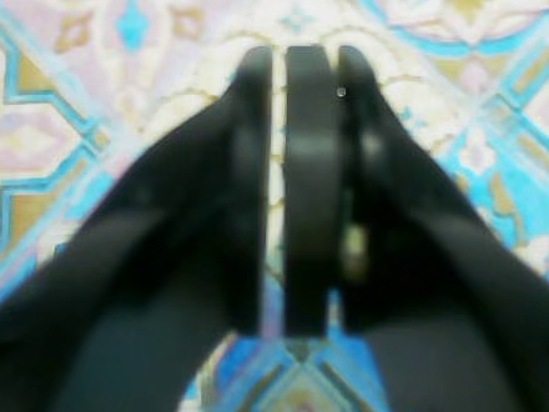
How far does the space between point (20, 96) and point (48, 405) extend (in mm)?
220

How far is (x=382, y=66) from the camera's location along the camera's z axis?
0.240 metres

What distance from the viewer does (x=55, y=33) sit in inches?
10.11

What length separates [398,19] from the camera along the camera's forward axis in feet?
0.787

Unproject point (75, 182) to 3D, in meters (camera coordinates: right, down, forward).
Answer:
(-0.072, -0.009, 0.252)

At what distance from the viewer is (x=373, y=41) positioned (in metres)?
0.241

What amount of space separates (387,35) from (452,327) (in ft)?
0.606

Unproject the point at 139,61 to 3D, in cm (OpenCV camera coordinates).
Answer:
(-5.0, -5.4, 25.2)

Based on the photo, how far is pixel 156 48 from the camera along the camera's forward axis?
0.824ft

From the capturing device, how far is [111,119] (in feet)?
0.826

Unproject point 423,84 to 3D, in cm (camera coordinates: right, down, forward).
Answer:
(5.4, -4.4, 23.7)

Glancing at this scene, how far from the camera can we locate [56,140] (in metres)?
0.254

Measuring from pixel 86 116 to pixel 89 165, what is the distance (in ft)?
0.060

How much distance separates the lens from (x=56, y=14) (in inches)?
10.12

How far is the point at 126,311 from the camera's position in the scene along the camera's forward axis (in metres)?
0.074
